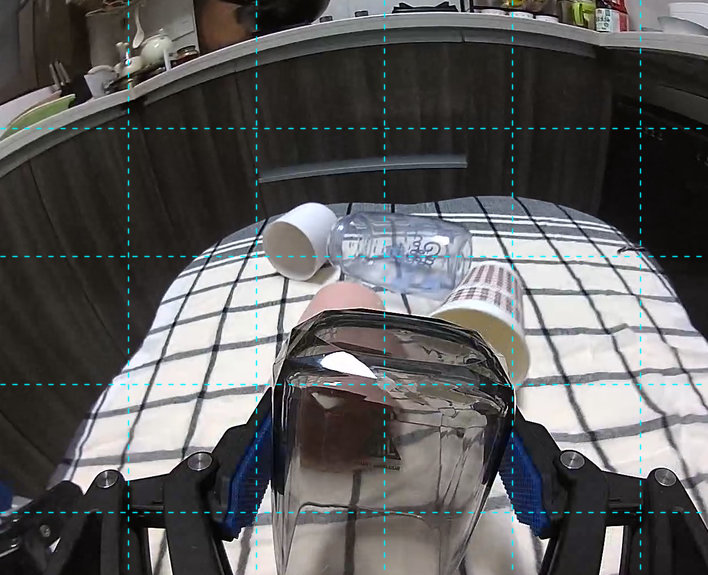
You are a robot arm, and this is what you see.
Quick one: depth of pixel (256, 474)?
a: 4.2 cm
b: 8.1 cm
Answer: b: 8.1 cm
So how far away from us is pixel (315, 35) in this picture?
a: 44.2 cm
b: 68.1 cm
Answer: b: 68.1 cm
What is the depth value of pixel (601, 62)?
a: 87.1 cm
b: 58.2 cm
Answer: b: 58.2 cm
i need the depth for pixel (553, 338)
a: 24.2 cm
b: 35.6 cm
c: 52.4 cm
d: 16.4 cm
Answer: a: 24.2 cm
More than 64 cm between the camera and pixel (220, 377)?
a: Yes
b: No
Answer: b: No
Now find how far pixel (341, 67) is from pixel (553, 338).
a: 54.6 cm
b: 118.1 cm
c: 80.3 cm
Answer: c: 80.3 cm
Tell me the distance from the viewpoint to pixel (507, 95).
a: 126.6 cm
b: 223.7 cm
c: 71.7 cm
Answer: c: 71.7 cm
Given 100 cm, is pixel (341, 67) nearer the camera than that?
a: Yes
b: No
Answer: a: Yes
